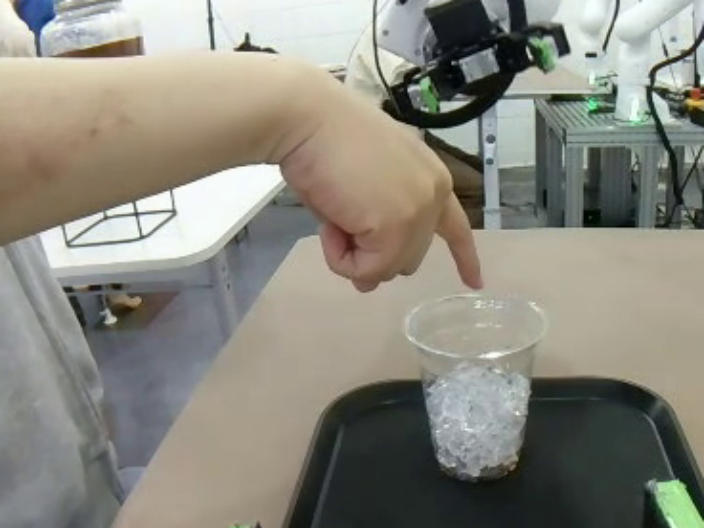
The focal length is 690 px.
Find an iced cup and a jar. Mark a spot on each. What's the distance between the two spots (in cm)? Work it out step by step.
Iced cup: pixel (467, 377), depth ≈ 40.6 cm
Jar: pixel (94, 27), depth ≈ 83.4 cm
Difference across the image ≈ 66.1 cm
Depth difference = 83.4 − 40.6 = 42.8 cm
Distance = √(difference across the image² + depth difference²) = √(66.1² + 42.8²) = 78.7 cm
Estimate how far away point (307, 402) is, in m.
0.563
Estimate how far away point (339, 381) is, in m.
0.588
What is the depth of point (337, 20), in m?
3.653
